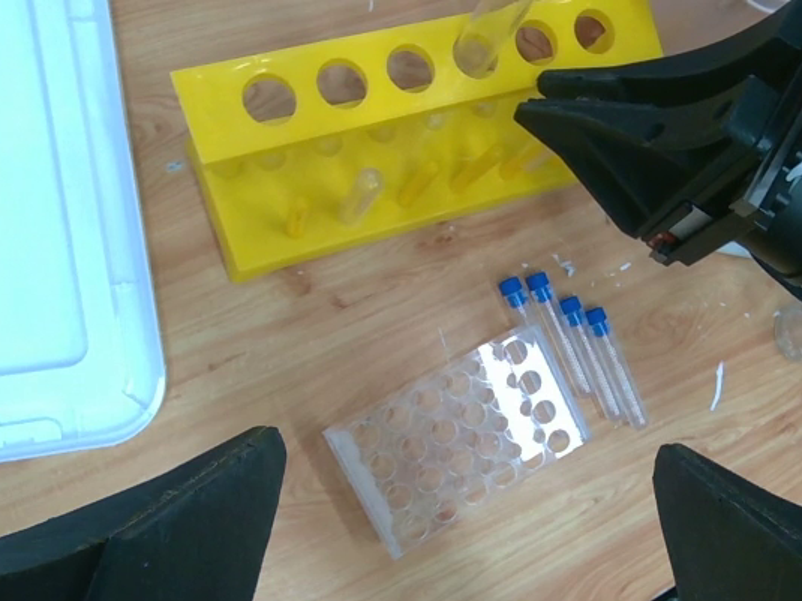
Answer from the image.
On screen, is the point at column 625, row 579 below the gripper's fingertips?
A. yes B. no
A
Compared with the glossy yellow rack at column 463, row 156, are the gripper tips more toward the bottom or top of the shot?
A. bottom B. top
A
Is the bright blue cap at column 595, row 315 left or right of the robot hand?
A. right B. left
A
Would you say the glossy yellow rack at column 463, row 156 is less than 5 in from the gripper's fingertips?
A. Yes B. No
B
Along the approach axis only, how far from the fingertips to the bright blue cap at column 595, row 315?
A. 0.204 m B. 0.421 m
A
